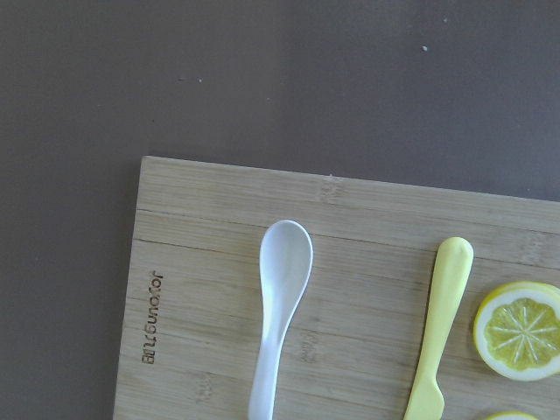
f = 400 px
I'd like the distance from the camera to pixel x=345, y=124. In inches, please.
11.6
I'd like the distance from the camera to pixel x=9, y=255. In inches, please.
13.4
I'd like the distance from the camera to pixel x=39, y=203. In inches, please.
13.2
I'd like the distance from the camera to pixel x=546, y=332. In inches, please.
9.7
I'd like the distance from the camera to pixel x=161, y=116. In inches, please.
12.5
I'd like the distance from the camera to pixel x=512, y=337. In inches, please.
9.8
